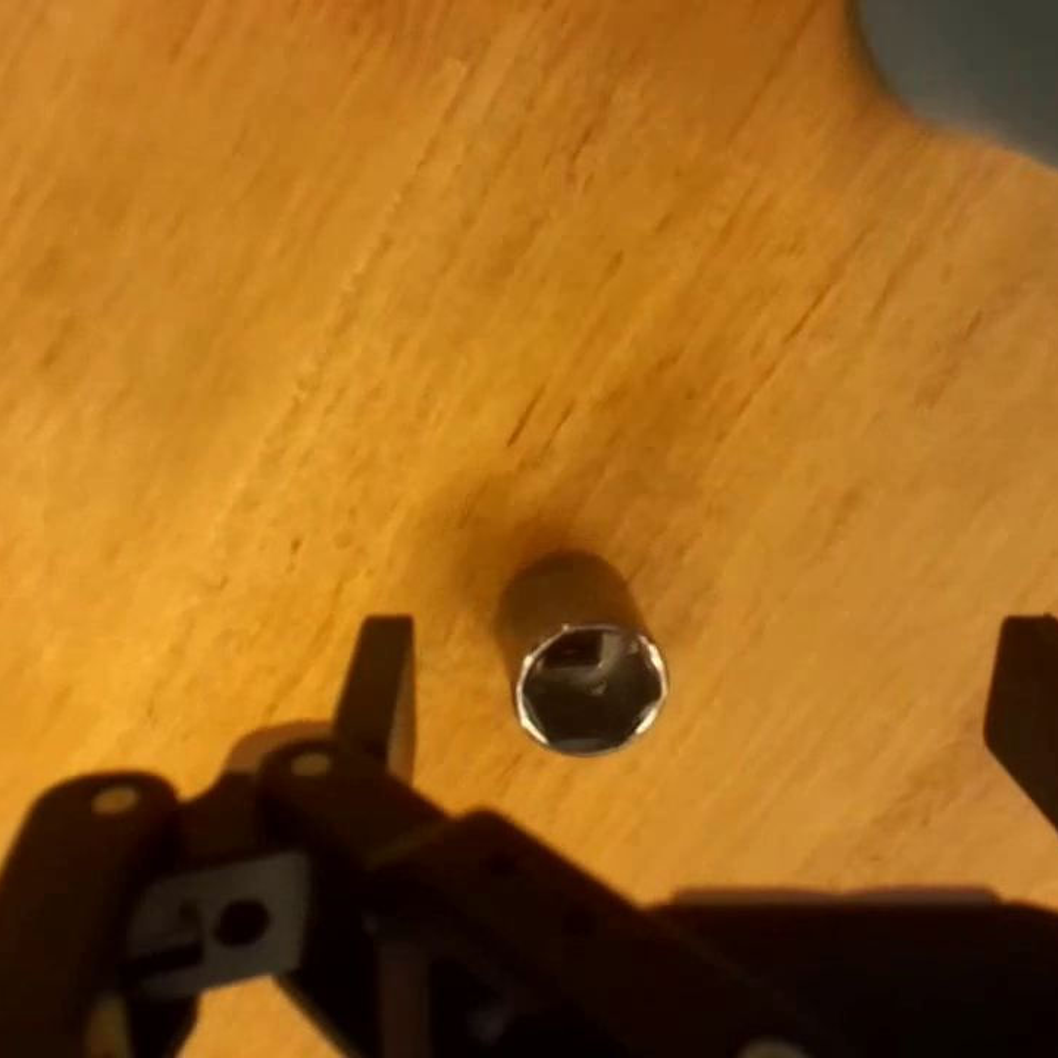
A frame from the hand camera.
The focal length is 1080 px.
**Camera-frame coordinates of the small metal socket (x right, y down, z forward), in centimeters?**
1.2, 2.6, 18.5

